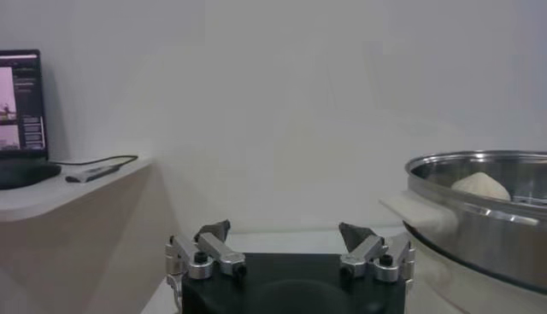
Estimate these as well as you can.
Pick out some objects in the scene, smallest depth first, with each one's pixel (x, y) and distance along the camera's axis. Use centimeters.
1. silver steamer pot: [507, 241], 23.8 cm
2. white steamed bun: [479, 183], 39.9 cm
3. black monitor: [22, 126], 63.7 cm

